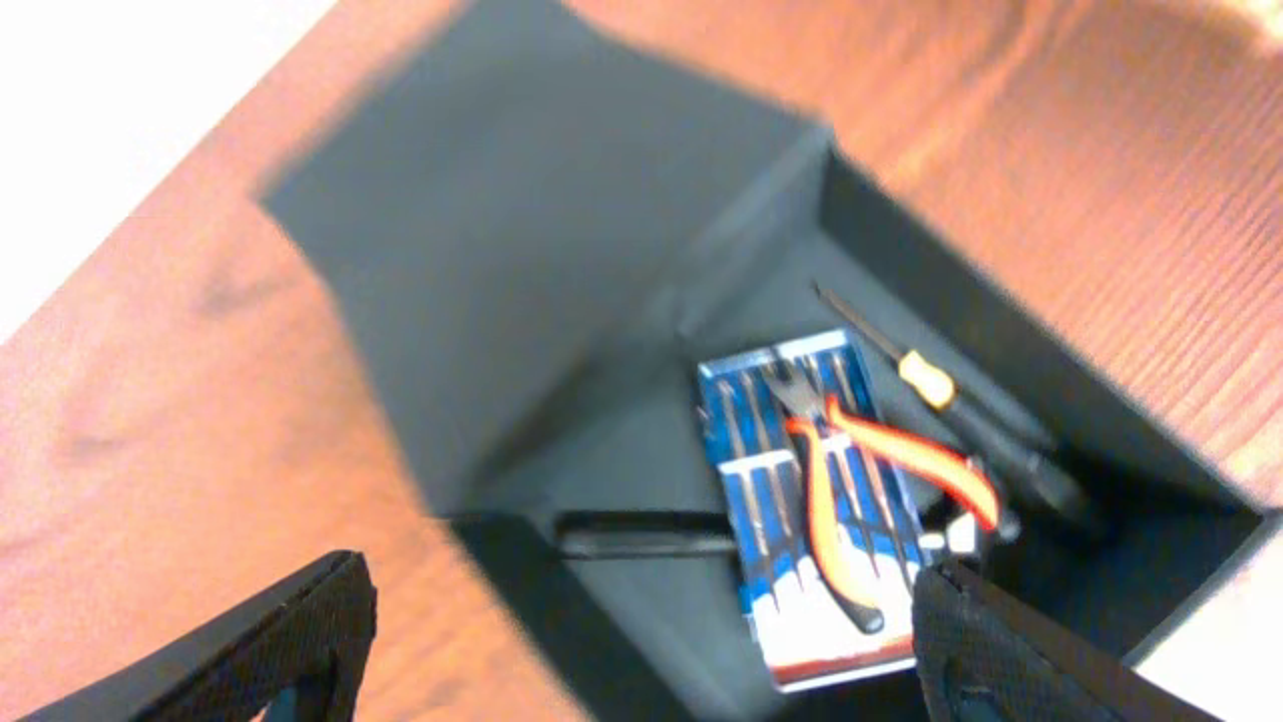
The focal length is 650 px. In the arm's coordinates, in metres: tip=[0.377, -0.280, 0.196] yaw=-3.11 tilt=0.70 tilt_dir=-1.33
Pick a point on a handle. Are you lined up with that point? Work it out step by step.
Handle: pixel (852, 598)
Going straight down, the gripper lands at: (719, 541)
Error right in the picture ≈ 0.051 m
Error up in the picture ≈ -0.020 m
Picture right, in the arm's axes = (cos(yaw), sin(yaw)) = (cos(-3.11), sin(-3.11)) = (-1.000, -0.032)
Picture up, in the arm's axes = (-sin(yaw), cos(yaw)) = (0.032, -1.000)
Move = error right * picture right + error up * picture up = 0.051 * (-1.000, -0.032) + (-0.020) * (0.032, -1.000) = (-0.052, 0.018) m
Target = tip + move = (0.377, -0.280) + (-0.052, 0.018) = (0.325, -0.262) m
Distance to move = sqrt((-0.052)^2 + 0.018^2) = 0.055 m
Lined up (within 0.02 m)? 0.055 >= 0.02, so no
